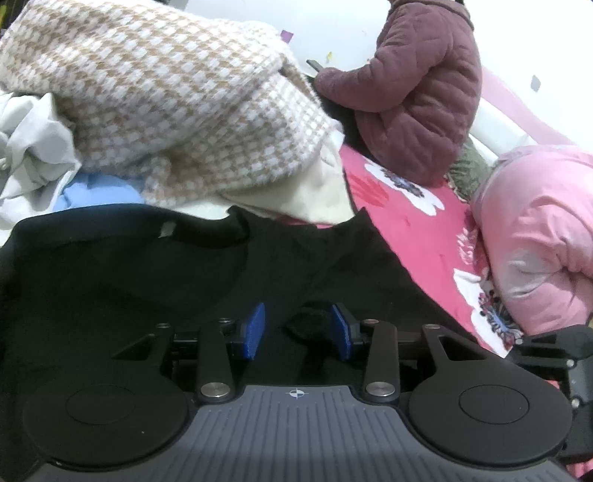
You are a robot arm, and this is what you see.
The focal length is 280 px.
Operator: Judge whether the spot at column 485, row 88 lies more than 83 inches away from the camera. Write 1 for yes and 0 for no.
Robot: 0
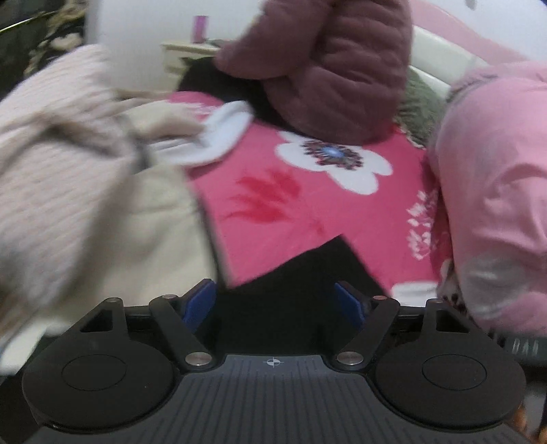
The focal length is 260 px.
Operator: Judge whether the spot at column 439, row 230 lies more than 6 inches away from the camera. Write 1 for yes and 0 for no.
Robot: 1
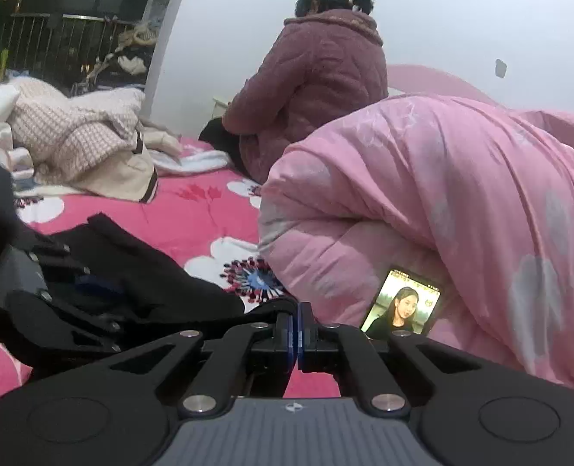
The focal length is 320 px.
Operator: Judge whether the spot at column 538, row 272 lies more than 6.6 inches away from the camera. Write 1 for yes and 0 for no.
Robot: 1
